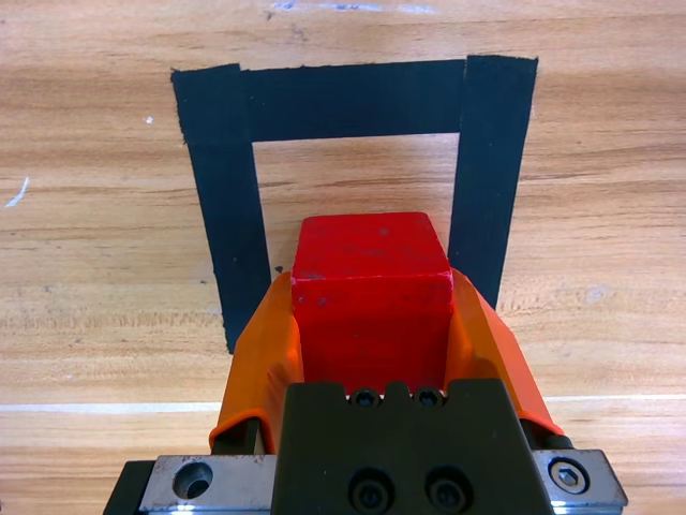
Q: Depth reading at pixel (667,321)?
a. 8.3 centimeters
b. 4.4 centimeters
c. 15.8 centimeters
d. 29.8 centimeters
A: c
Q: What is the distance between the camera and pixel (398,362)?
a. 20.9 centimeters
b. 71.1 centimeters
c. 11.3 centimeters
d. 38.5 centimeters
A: c
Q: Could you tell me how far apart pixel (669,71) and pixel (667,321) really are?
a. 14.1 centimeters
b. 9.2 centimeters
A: b
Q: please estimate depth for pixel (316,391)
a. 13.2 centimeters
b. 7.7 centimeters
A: b
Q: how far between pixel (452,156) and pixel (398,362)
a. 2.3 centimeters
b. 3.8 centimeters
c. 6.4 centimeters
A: c
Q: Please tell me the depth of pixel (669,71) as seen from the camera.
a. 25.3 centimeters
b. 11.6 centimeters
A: b
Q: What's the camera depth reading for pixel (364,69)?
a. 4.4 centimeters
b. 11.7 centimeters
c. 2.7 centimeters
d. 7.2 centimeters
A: b
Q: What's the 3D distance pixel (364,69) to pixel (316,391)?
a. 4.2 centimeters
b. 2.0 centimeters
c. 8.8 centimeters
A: c
